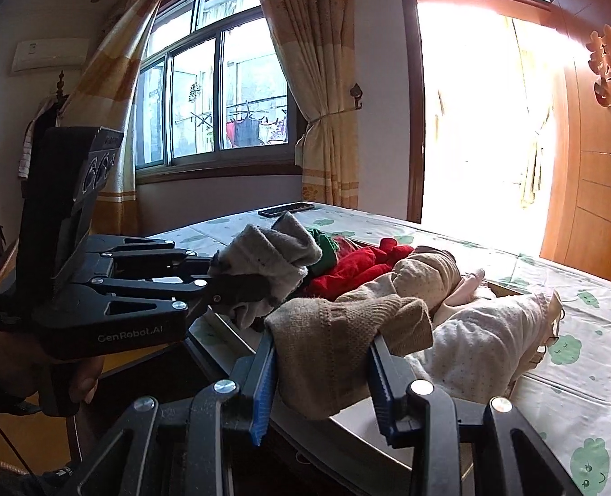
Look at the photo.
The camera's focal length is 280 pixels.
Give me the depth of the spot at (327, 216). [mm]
782 millimetres, roughly.
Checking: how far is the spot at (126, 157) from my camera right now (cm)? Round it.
Close to 178 centimetres.
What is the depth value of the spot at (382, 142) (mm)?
Roughly 1259 millimetres from the viewpoint.
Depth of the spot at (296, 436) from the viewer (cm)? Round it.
Depth: 16 centimetres.
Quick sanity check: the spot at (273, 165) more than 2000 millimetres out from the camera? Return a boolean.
False
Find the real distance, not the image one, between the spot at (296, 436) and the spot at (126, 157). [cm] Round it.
Estimated: 233 centimetres.
